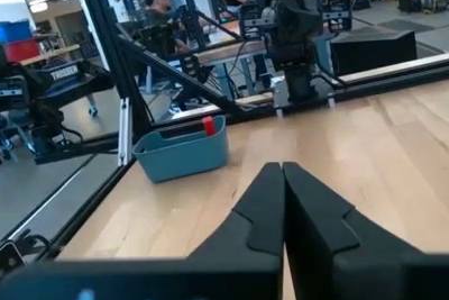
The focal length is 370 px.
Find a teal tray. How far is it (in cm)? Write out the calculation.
Position in the image: (173, 157)
Endpoints: (137, 161), (226, 140)
Size in pixels = √((226 - 137)² + (161 - 140)²) = 91 px
Real size ≈ 14.4 cm
Depth = focal length × real size / size in pixels = 370 × 14.4 / 91 = 58.5 cm
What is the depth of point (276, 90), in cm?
81.2
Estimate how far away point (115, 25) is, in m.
0.734
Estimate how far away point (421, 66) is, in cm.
76.1
